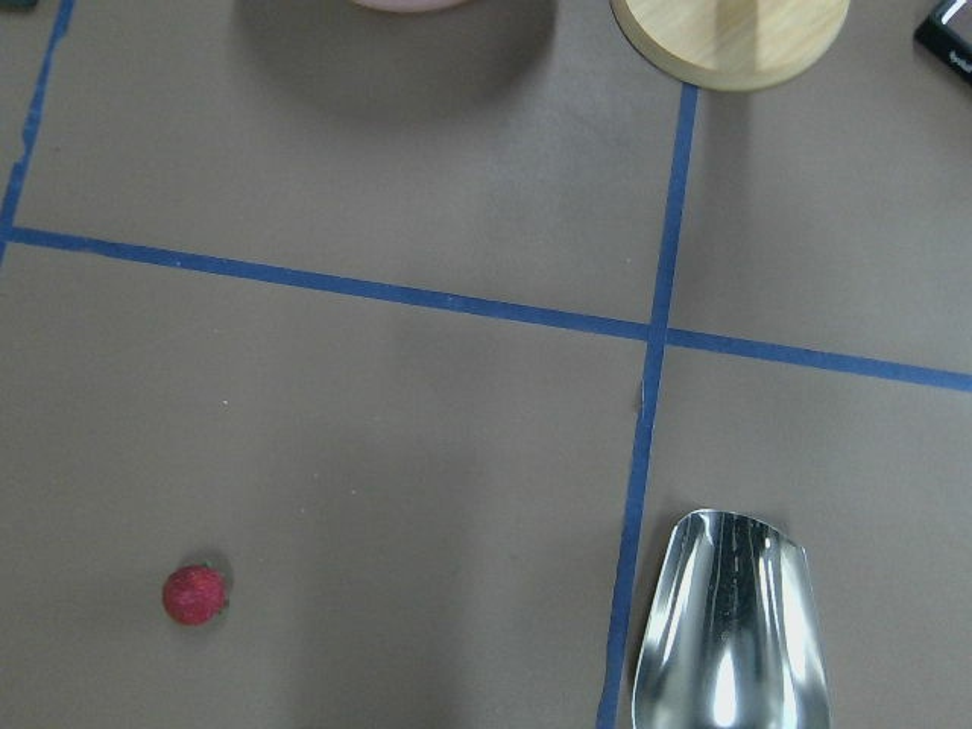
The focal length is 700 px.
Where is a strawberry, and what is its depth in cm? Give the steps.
Pixel: (193, 593)
Edges: (194, 565), (194, 624)
Size in pixels = 624 - 565 = 59 px
Actual size ≈ 3.0 cm
Depth = focal length · actual size / size in pixels = 700 · 3.0 / 59 = 35.6 cm
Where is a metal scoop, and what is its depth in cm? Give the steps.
Pixel: (731, 659)
Edges: (649, 619), (816, 619)
Size in pixels = 816 - 649 = 167 px
Actual size ≈ 8.8 cm
Depth = focal length · actual size / size in pixels = 700 · 8.8 / 167 = 36.9 cm
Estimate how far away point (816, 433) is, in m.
0.40
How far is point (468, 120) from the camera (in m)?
0.43
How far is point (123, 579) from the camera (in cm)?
39.3
